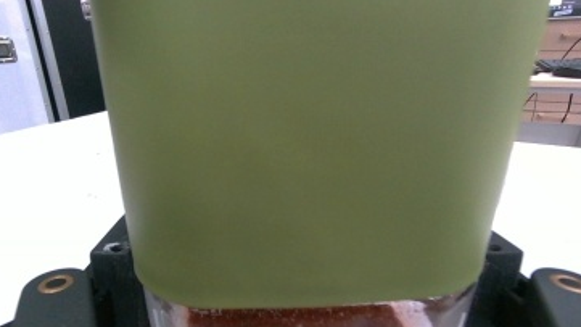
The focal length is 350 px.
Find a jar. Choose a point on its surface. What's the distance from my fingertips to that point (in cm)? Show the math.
Where the fingertips would meet: at (283, 217), depth ≈ 11.2 cm
Jar: at (317, 144), depth ≈ 3.7 cm
Forward = object depth − fingertip depth = 3.7 − 11.2 = -7.5 cm
Right of the fingertips ≈ -0.2 cm
Down from the fingertips ≈ -1.3 cm
Distance = √(forward² + right² + down²) = √((-7.5)² + (-0.2)² + (-1.3)²) = 7.6 cm
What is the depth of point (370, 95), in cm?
3.5
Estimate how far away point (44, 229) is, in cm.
22.7
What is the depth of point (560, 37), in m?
1.801
